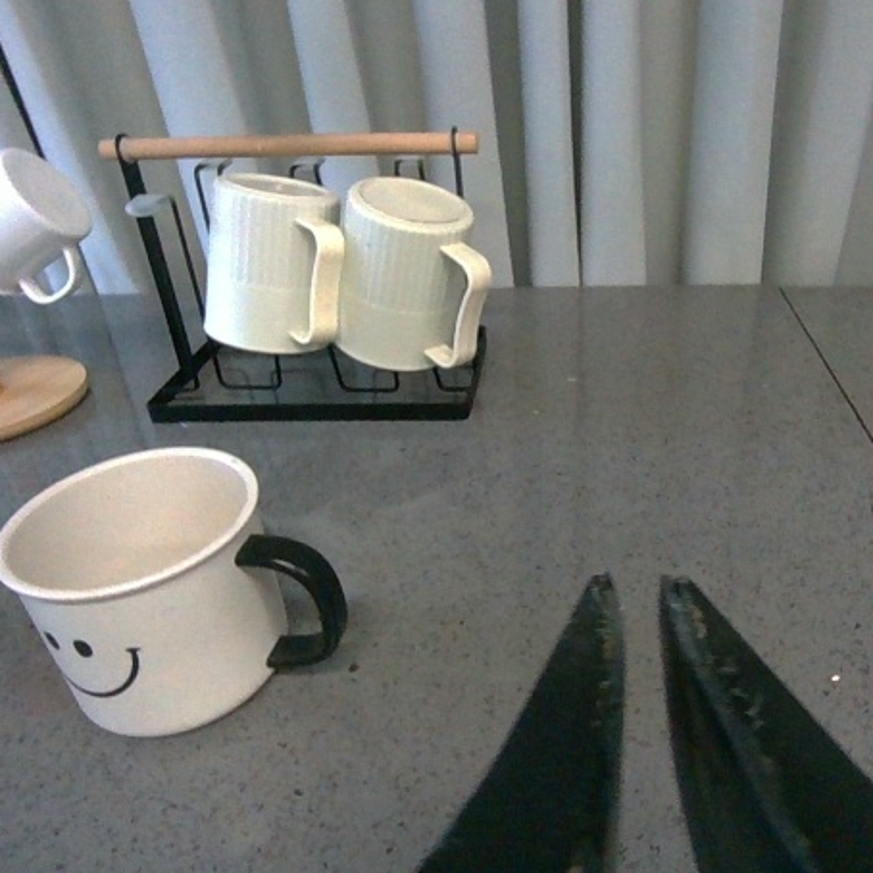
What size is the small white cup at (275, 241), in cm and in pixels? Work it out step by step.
Real size ≈ 11.3 cm
Edges: (267, 353), (281, 178)
Size in pixels = √((281 - 267)² + (353 - 178)²) = 176 px
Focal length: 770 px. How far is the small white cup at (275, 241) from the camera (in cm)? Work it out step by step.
Depth = focal length · real size / size in pixels = 770 · 11.3 / 176 = 49.4 cm
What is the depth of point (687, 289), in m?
0.727
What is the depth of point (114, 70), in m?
0.672
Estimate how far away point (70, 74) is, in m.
0.666
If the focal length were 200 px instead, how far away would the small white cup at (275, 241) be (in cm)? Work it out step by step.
Depth = focal length · real size / size in pixels = 200 · 11.3 / 176 = 12.8 cm
